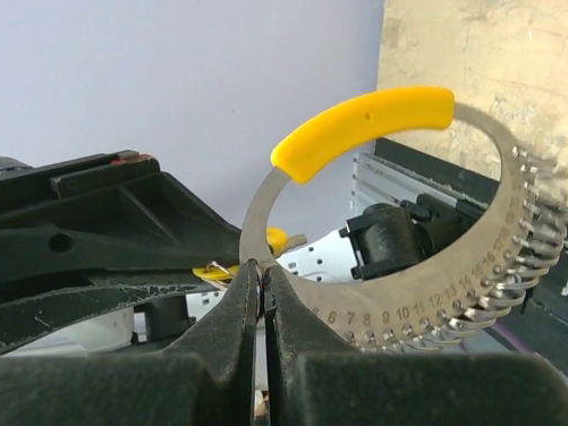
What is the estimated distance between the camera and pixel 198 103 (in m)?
0.664

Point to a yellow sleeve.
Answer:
(363, 127)

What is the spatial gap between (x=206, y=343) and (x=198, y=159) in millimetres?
629

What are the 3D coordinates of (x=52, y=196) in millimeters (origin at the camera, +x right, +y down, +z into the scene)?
(-106, -8, 199)

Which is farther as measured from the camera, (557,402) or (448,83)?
(448,83)

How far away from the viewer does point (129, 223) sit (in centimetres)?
20.0

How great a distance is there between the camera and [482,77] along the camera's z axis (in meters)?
0.491

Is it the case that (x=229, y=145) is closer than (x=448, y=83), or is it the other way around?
(x=448, y=83)

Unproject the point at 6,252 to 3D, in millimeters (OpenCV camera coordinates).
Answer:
(-106, 15, 164)

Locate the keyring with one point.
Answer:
(408, 320)

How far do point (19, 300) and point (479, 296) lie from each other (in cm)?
18.0

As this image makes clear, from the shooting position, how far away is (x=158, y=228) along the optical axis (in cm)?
19.0

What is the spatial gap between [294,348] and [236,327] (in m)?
0.016

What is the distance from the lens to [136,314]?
0.509 metres

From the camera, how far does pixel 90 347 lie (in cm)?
43.1

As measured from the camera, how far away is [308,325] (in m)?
0.093

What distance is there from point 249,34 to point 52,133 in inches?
12.38

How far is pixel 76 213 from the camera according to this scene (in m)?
0.192

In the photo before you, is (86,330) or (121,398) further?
(86,330)
